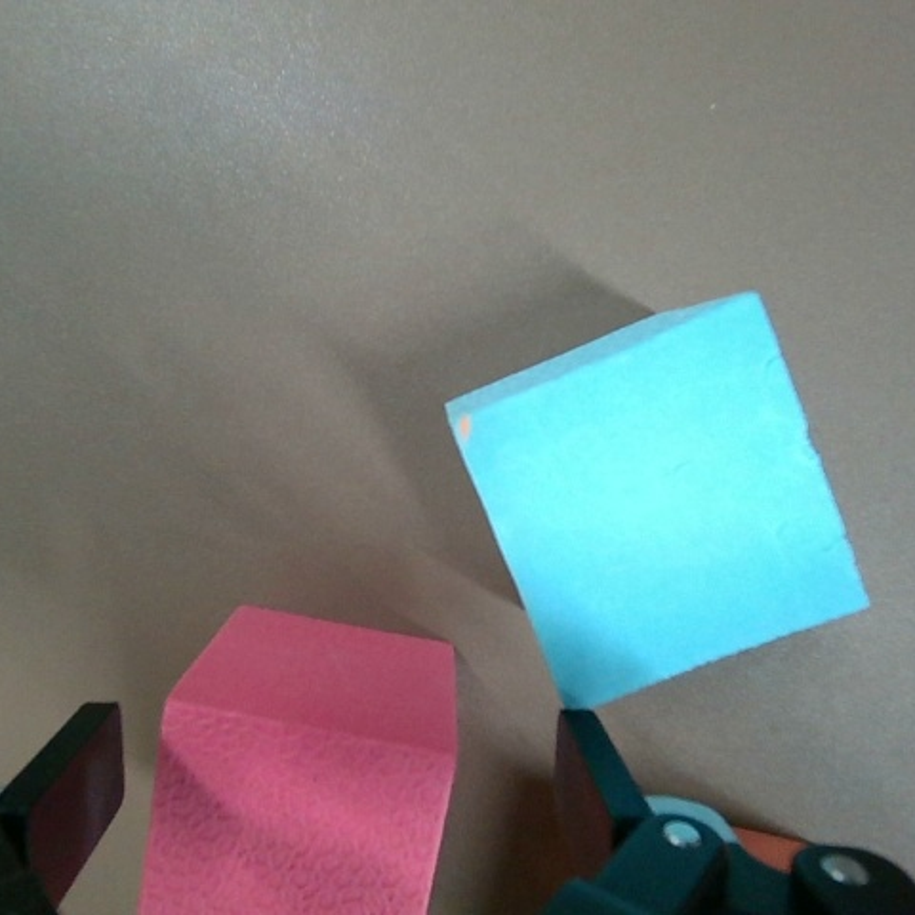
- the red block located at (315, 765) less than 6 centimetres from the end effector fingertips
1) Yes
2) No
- 1
